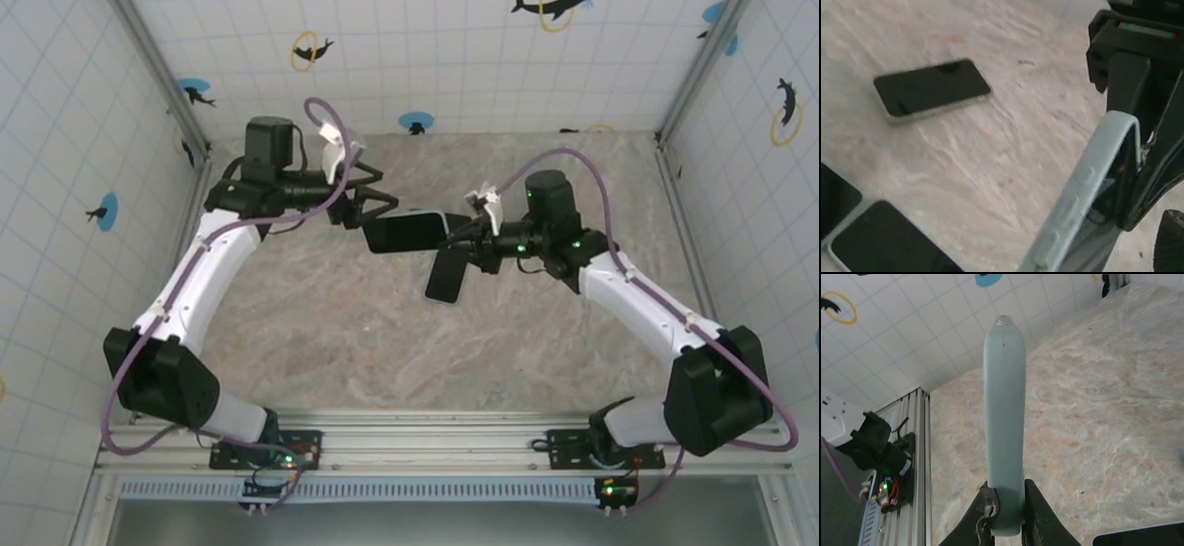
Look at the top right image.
claw tip to the case at x=1090, y=202 distance	5.4 centimeters.
